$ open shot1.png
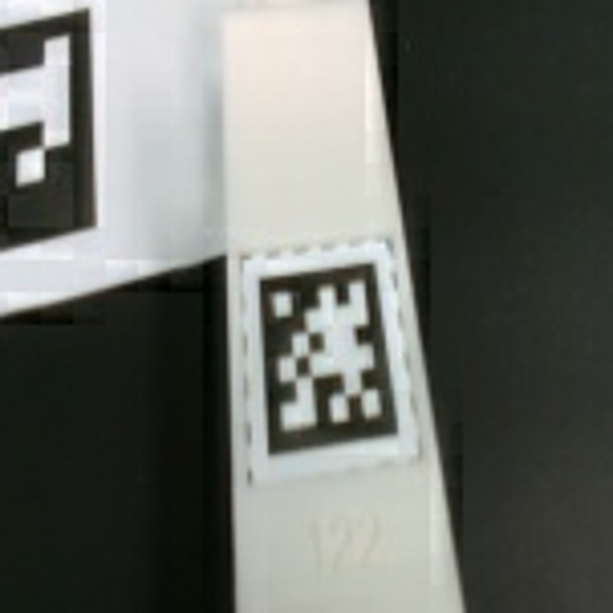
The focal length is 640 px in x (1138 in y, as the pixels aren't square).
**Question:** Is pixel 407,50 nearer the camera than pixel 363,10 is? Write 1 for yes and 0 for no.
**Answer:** 0

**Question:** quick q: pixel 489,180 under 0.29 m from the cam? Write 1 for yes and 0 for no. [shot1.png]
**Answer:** 1

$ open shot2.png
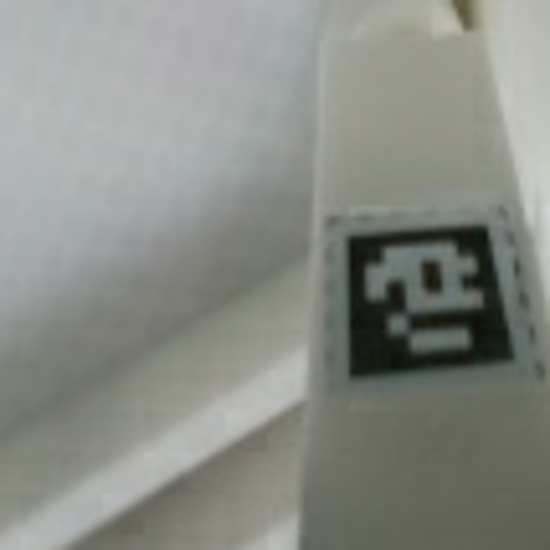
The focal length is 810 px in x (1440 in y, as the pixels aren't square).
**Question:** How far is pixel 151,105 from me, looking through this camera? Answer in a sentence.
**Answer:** The distance from the camera to pixel 151,105 is 0.190 m.

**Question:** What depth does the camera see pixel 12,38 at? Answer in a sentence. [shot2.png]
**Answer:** Looking through the camera, pixel 12,38 is about 0.187 m away.

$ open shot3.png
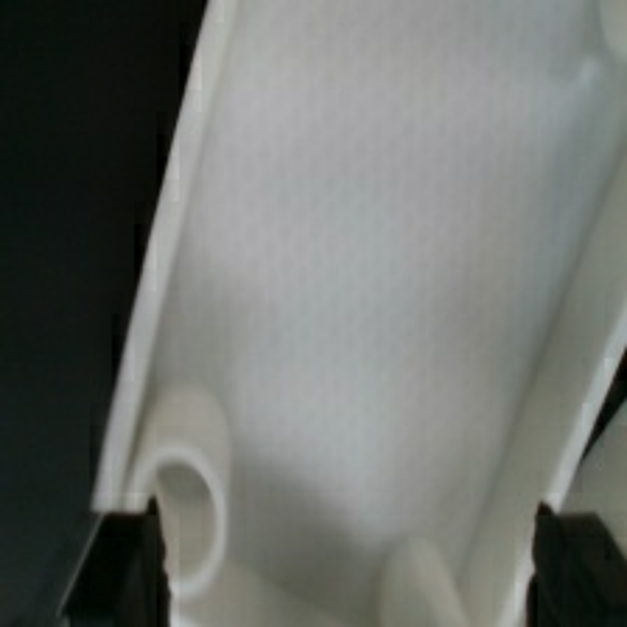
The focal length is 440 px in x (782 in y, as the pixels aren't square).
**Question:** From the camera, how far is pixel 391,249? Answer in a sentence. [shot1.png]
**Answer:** Pixel 391,249 has a depth from the camera of 0.110 m.

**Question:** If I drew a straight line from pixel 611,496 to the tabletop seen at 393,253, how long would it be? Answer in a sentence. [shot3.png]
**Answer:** The 3D distance between pixel 611,496 and the tabletop seen at 393,253 comes to 0.109 m.

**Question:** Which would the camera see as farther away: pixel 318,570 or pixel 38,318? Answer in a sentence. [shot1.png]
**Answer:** Of pixel 318,570 and pixel 38,318, the one with the larger depth is pixel 38,318.

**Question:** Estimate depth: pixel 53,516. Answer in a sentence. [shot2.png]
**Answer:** The range from the camera to pixel 53,516 is 0.201 m.

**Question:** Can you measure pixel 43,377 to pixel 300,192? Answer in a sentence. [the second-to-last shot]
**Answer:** The Euclidean distance from pixel 43,377 to pixel 300,192 measures 0.067 m.

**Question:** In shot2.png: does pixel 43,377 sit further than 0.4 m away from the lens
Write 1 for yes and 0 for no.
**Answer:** 0

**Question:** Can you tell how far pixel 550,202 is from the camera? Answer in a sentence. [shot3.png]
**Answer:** The camera is separated from pixel 550,202 by 0.171 m.

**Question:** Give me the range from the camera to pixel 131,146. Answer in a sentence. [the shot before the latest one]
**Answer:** Along the camera's viewing axis, pixel 131,146 is 0.193 m out.

